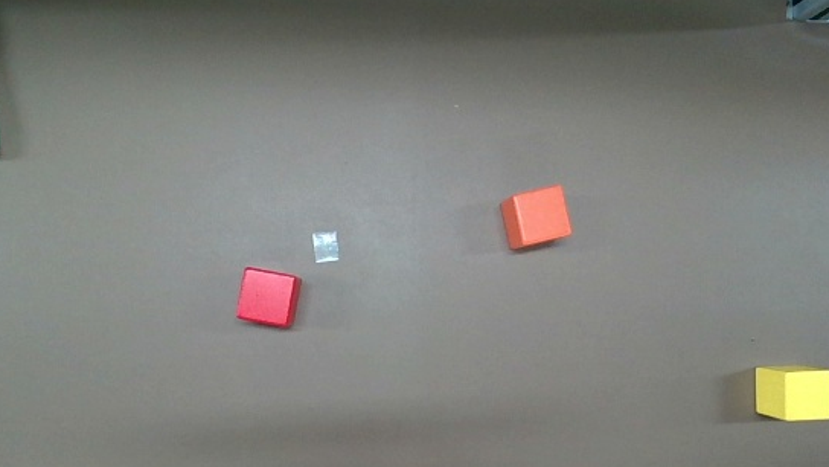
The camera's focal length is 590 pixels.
(1) Suppose the picture is shown in a mirror. Does the small bright yellow matte cube near <793, 392> then appear on the right?
A: yes
B: no
Solution: B
(2) Reading the photo row by row from the top, which of the small bright yellow matte cube near <793, 392> or the small deep red matte cube near <270, 293> would you reach first?
A: the small deep red matte cube
B: the small bright yellow matte cube
Solution: A
(3) If someone looks at a mirrored copy of this photo, which side, left or right, should they search for the small deep red matte cube near <270, 293>?
A: left
B: right
Solution: B
(4) If the small deep red matte cube near <270, 293> and the small bright yellow matte cube near <793, 392> were accidentally swapped, on which side of the small bright yellow matte cube near <793, 392> would the small deep red matte cube near <270, 293> then be, right or left?
A: right
B: left
Solution: A
